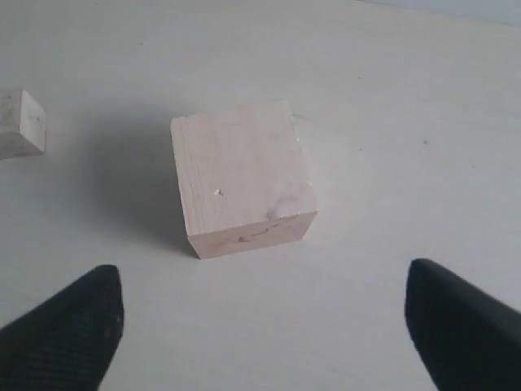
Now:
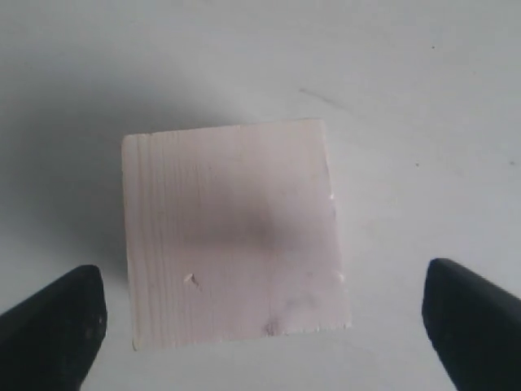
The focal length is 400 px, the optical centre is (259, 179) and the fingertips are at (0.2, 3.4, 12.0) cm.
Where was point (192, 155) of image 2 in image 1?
[211, 124]
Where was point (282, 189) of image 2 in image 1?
[267, 137]
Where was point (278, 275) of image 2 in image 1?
[271, 185]
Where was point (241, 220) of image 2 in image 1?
[245, 156]
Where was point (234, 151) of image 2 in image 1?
[235, 119]
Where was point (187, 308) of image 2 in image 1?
[218, 208]
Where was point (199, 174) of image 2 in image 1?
[217, 133]
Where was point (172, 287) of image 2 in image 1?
[207, 197]
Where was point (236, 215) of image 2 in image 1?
[242, 153]
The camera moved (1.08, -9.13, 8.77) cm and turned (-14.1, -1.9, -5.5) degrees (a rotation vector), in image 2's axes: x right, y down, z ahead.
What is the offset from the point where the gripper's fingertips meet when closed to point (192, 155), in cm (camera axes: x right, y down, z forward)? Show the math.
In image 1: (211, 124)
Lens distortion: small
With the camera's turn undone = (211, 124) rotated by (14.1, 1.9, 5.5) degrees = (232, 14)
Shift in y = 14 - 155 = -141 px
Pixels from centre = 14 - 179 = -165 px
Depth = (focal length * move down - pixels from centre * move ahead) / shift = (400 * (-9.13) - (-165) * 8.77) / (-141) = (-3652 - (-1447.05)) / (-141) = -2204.95 / (-141) = 15.6 cm
Right of the camera = (x - centre x) * depth / focal length = (192 - 259) * 15.6 / 400 = -2.6 cm
Down from the camera = (y - centre y) * depth / focal length = (155 - 179) * 15.6 / 400 = -0.9 cm
Offset = (right, down, depth) - fingertips = (-2.6, -0.9, 15.6) - (0.2, 3.4, 12.0) = (-2.8, -4.3, 3.6) cm
Between the fingers? no
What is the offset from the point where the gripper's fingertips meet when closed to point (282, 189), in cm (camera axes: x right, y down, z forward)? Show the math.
In image 1: (267, 137)
Lens distortion: small
With the camera's turn undone = (267, 137) rotated by (14.1, 1.9, 5.5) degrees = (290, 34)
Shift in y = 34 - 189 = -155 px
Pixels from centre = 34 - 179 = -145 px
Depth = (focal length * move down - pixels from centre * move ahead) / shift = (400 * (-9.13) - (-145) * 8.77) / (-155) = (-3652 - (-1271.65)) / (-155) = -2380.35 / (-155) = 15.4 cm
Right of the camera = (x - centre x) * depth / focal length = (282 - 259) * 15.4 / 400 = 0.9 cm
Down from the camera = (y - centre y) * depth / focal length = (189 - 179) * 15.4 / 400 = 0.4 cm
Offset = (right, down, depth) - fingertips = (0.9, 0.4, 15.4) - (0.2, 3.4, 12.0) = (0.7, -3.0, 3.4) cm
Between the fingers? no
